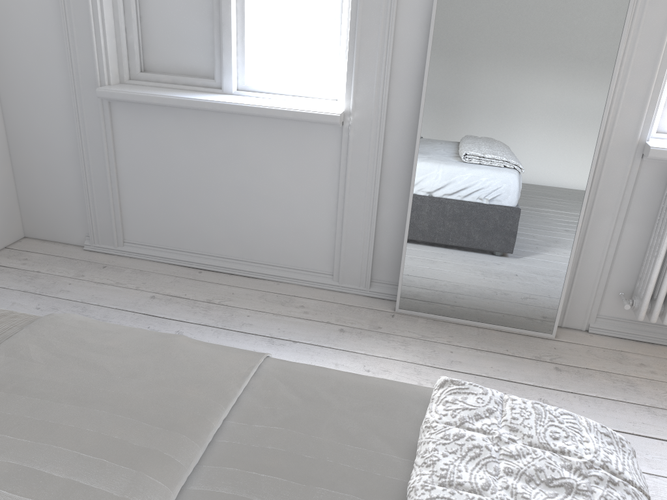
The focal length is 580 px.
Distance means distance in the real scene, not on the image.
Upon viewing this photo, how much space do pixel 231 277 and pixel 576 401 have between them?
1.56 meters

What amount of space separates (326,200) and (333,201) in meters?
0.03

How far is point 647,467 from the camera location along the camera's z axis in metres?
1.76

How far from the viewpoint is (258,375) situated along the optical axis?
1203mm

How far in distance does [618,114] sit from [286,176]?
52.3 inches

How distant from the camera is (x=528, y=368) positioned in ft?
7.21

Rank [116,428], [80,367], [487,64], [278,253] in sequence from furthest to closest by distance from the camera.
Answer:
[278,253], [487,64], [80,367], [116,428]

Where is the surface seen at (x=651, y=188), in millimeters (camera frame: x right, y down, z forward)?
(1215, -227, 2206)

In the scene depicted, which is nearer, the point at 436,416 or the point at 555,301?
the point at 436,416

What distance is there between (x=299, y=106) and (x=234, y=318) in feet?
3.00

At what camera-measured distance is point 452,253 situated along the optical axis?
2.38m

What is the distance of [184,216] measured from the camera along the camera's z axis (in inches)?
108

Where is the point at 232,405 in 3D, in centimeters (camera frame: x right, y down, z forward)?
(-19, 30, 109)

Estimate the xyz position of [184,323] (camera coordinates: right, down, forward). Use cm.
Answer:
(-61, 31, 234)

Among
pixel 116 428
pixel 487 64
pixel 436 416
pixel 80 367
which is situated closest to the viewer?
pixel 116 428

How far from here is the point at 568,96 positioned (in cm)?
209

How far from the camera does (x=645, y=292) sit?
224 cm

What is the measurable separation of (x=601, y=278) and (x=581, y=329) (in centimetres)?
25

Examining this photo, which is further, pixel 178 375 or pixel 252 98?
pixel 252 98

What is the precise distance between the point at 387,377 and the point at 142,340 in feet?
3.49

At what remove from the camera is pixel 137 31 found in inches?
101

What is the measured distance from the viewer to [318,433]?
104 centimetres

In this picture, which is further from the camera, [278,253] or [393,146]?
[278,253]
